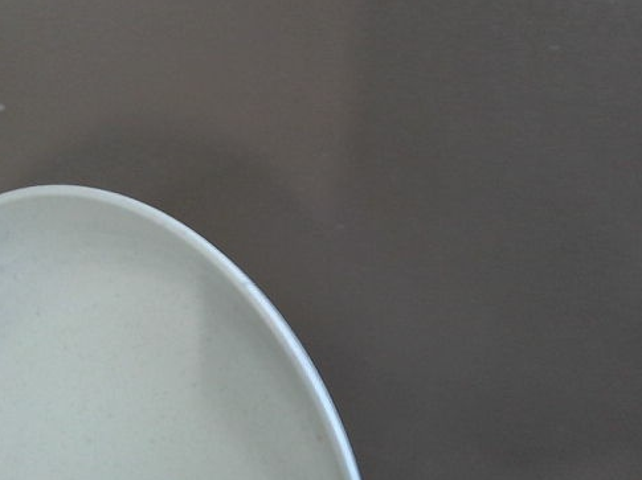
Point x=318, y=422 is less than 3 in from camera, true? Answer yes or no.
no
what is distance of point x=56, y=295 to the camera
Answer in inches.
Looks like 8.2 in.
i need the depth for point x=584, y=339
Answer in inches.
About 6.8 in.
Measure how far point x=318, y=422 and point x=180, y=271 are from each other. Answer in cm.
About 6.5 cm, straight-line.
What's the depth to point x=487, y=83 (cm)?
The camera is 18.1 cm from point x=487, y=83.
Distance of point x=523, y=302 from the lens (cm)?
Around 17.7 cm.
